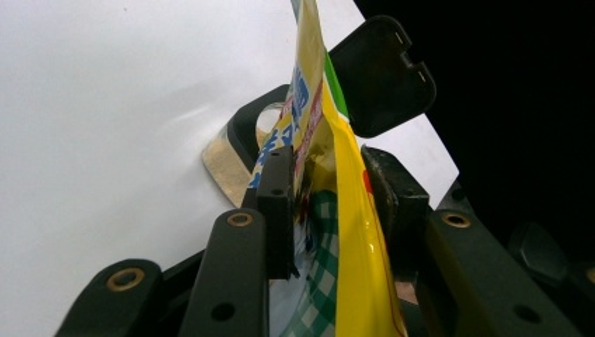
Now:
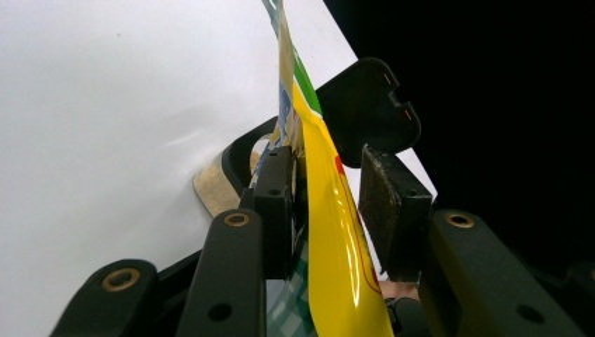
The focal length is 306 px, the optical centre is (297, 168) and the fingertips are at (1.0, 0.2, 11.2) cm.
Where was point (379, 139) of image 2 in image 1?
[391, 105]
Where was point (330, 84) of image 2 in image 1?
[339, 48]
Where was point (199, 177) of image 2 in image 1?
[208, 151]
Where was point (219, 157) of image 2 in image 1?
[225, 131]
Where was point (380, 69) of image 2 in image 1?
[392, 27]
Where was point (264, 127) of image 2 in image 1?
[271, 95]
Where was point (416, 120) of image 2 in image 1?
[430, 81]
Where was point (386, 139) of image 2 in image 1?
[399, 104]
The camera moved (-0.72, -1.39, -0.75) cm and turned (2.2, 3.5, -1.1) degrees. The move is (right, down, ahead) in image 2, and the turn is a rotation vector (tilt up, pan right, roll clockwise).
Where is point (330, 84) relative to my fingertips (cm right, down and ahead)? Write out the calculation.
Same point in image 1: (339, 48)
Lens distortion: small
Corrected for the turn = (339, 48) rotated by (-2.2, -3.5, 1.1) degrees = (322, 63)
Shift in y = 63 − 84 = -21 px
Pixels from centre = 63 − 168 = -105 px
Depth = (focal length × move down − pixels from centre × move ahead) / shift = (306 × (-1.39) − (-105) × (-0.75)) / (-21) = (-425.34 − 78.75) / (-21) = -504.09 / (-21) = 24.0 cm
Right of the camera = (x − centre x) × depth / focal length = (330 − 297) × 24.0 / 306 = 2.6 cm
Down from the camera = (y − centre y) × depth / focal length = (84 − 168) × 24.0 / 306 = -6.6 cm
Offset = (right, down, depth) − fingertips = (2.6, -6.6, 24.0) − (1.0, 0.2, 11.2) = (1.6, -6.8, 12.8) cm
Is that point where the fingertips would close? no
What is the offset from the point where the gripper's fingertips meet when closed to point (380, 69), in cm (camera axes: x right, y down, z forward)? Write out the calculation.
Same point in image 1: (392, 27)
Lens distortion: small
Corrected for the turn = (392, 27) rotated by (-2.2, -3.5, 1.1) degrees = (373, 45)
Shift in y = 45 − 69 = -24 px
Pixels from centre = 45 − 168 = -123 px
Depth = (focal length × move down − pixels from centre × move ahead) / shift = (306 × (-1.39) − (-123) × (-0.75)) / (-24) = (-425.34 − 92.25) / (-24) = -517.59 / (-24) = 21.6 cm
Right of the camera = (x − centre x) × depth / focal length = (380 − 297) × 21.6 / 306 = 5.9 cm
Down from the camera = (y − centre y) × depth / focal length = (69 − 168) × 21.6 / 306 = -7.0 cm
Offset = (right, down, depth) − fingertips = (5.9, -7.0, 21.6) − (1.0, 0.2, 11.2) = (4.9, -7.2, 10.4) cm
Is that point where the fingertips would close? no
